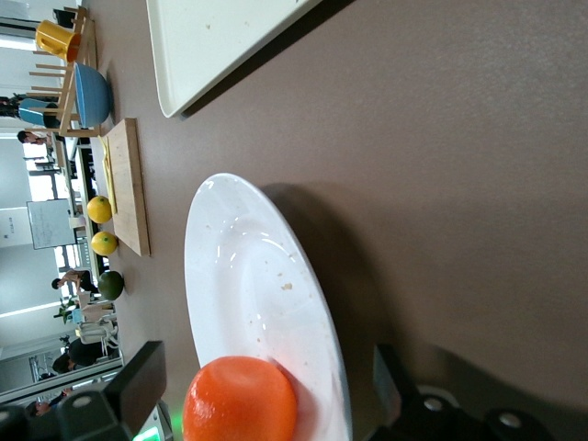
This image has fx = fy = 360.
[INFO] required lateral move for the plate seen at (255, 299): left
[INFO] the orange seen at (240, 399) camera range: 219 mm
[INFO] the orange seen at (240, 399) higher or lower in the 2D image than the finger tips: lower
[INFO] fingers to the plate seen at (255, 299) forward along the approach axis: 115 mm
